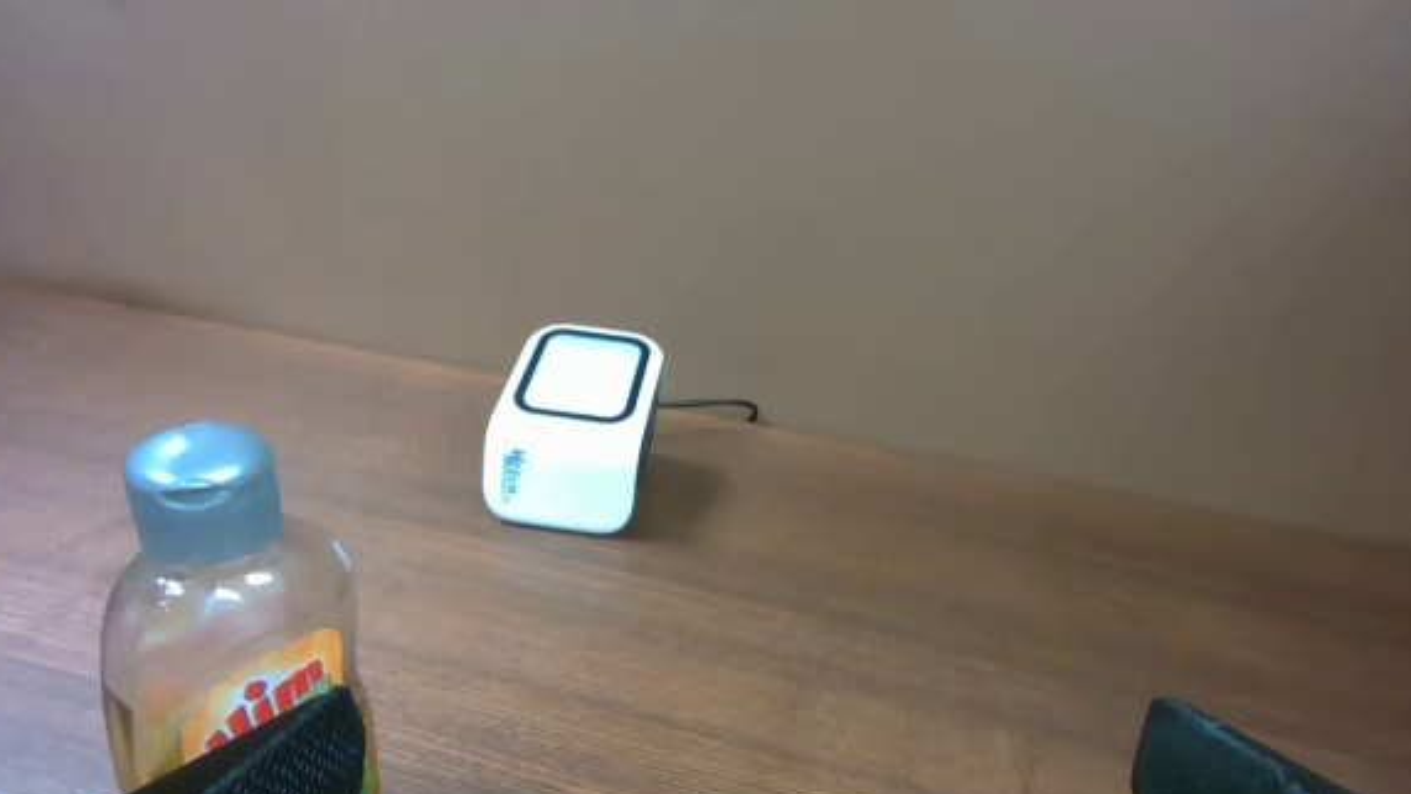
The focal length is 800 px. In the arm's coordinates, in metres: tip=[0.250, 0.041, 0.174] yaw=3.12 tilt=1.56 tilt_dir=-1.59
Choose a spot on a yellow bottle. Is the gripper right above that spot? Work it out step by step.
Yellow bottle: pixel (233, 602)
Going straight down, the gripper lands: below the picture
Offset right in the picture ≈ -0.122 m
Offset up in the picture ≈ 0.088 m
Picture right, in the arm's axes = (cos(yaw), sin(yaw)) = (cos(3.12), sin(3.12)) = (-1.000, 0.022)
Picture up, in the arm's axes = (-sin(yaw), cos(yaw)) = (-0.022, -1.000)
Move = offset right · picture right + offset up · picture up = -0.122 · (-1.000, 0.022) + 0.088 · (-0.022, -1.000) = (0.120, -0.091) m
Target = tip + move = (0.250, 0.041) + (0.120, -0.091) = (0.370, -0.050) m
Length of the move = √(0.120² + (-0.091)²) = 0.151 m
Lined up (within 0.02 m)? 0.151 ≥ 0.02, so no
